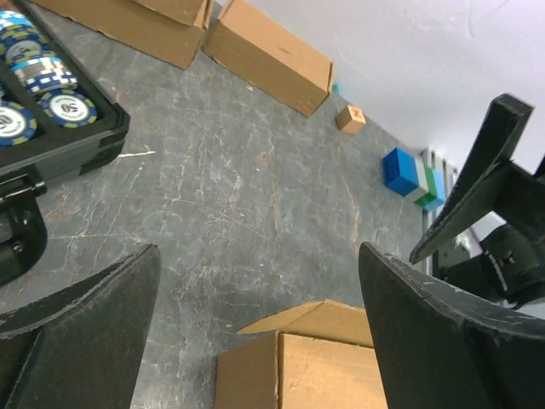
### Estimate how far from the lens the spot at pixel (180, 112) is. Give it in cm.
42.1

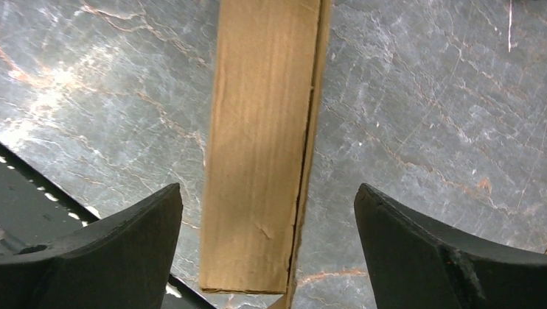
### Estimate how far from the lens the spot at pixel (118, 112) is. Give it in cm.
23.5

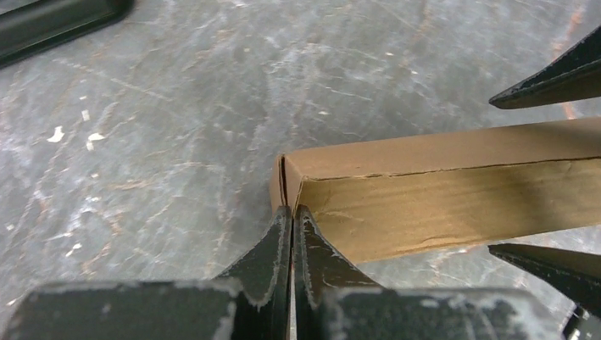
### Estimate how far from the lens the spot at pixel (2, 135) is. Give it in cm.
23.9

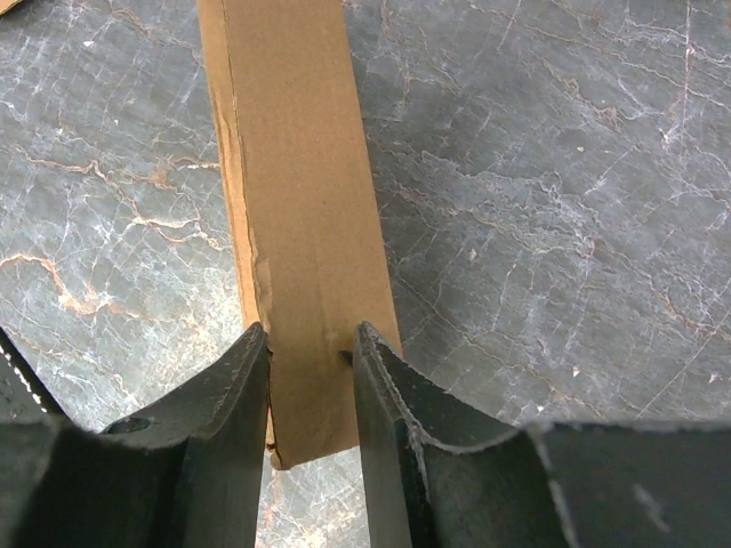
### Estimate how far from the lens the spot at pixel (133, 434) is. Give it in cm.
6.5

